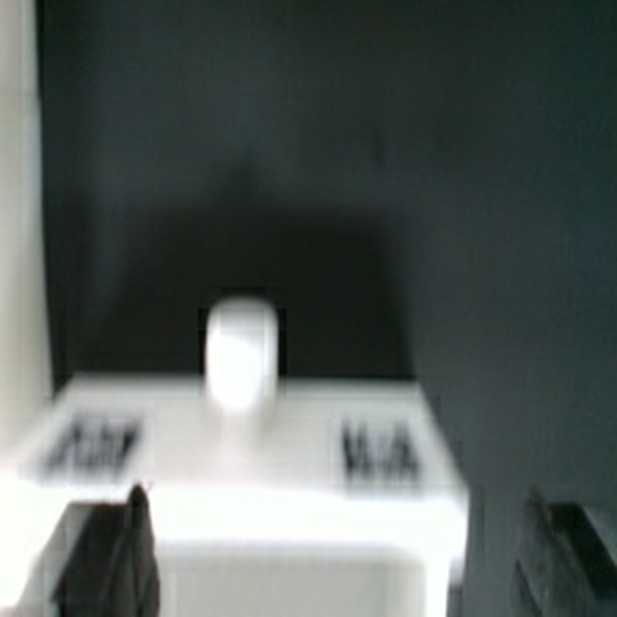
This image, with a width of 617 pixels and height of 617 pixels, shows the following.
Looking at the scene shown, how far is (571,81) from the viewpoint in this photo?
13.3 centimetres

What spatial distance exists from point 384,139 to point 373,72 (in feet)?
0.04

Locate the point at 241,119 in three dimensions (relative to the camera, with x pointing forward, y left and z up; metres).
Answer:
(0.131, 0.022, 0.031)

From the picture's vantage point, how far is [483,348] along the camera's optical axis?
0.14 m

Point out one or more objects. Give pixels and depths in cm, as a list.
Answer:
- knob (241, 353): 12.1 cm

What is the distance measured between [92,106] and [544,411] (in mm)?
154

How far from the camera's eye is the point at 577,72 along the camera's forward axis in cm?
13.2

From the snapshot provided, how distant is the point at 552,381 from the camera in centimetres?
14.6

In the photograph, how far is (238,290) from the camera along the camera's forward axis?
13.8cm

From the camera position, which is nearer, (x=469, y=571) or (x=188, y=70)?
(x=188, y=70)

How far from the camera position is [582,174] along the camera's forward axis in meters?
0.14

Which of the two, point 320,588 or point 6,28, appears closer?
point 6,28

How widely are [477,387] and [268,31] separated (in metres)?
0.09

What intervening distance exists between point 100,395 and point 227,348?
0.05 metres

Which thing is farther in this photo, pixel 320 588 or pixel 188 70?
pixel 320 588

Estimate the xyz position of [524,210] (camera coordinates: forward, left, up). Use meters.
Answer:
(0.138, -0.067, 0.017)

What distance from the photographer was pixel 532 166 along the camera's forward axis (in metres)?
0.14

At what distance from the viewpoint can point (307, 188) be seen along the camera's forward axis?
0.14m
